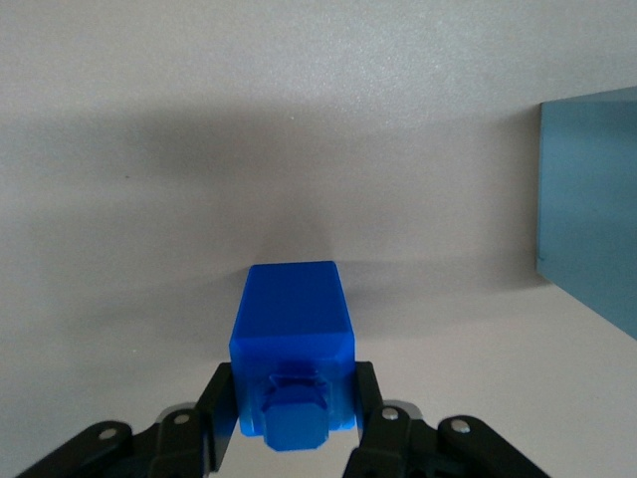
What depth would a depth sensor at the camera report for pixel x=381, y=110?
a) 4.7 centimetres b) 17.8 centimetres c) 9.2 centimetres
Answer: b) 17.8 centimetres
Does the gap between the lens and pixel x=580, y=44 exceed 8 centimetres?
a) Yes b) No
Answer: a) Yes
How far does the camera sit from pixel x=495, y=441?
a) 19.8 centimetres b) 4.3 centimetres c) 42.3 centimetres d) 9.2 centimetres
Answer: d) 9.2 centimetres
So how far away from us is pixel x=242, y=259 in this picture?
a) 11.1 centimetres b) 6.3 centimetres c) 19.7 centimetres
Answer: c) 19.7 centimetres
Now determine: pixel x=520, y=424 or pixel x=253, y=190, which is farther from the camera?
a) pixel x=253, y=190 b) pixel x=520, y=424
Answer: b) pixel x=520, y=424
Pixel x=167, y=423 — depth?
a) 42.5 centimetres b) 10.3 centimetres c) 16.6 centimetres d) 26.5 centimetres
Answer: b) 10.3 centimetres
